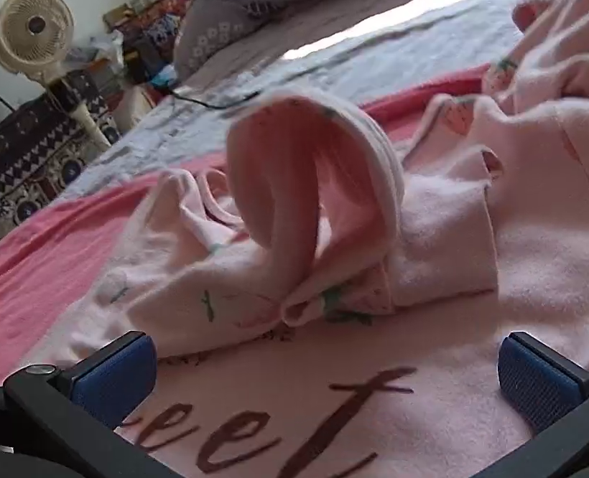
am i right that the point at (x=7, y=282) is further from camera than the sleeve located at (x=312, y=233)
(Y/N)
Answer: Y
